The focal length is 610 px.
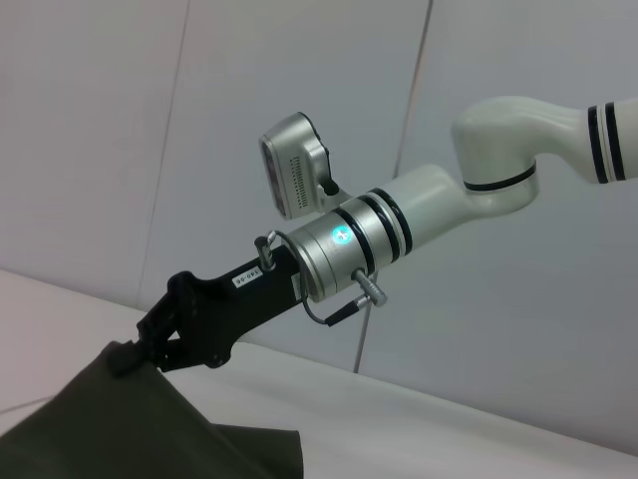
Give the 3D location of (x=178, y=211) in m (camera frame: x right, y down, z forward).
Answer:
(-0.198, -0.048, 0.904)

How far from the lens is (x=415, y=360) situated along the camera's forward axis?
796 mm

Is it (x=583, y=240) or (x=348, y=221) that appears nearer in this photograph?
(x=348, y=221)

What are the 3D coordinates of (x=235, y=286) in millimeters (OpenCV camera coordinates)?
(-56, 32, 443)

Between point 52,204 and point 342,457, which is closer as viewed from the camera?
point 342,457

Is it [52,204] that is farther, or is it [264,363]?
[52,204]

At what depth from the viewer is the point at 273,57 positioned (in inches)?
33.28

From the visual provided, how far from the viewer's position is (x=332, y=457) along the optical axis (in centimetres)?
54.3

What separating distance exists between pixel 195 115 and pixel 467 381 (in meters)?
0.527

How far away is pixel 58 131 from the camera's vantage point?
965mm

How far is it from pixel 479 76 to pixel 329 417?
449mm

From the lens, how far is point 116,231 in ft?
3.084

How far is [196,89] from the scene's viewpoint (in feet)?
2.904

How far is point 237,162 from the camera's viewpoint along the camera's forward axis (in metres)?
0.869

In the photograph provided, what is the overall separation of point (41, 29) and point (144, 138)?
25.5 cm

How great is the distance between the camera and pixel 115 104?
3.052ft

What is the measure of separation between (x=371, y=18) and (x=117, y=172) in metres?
0.440

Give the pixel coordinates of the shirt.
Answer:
(131,430)
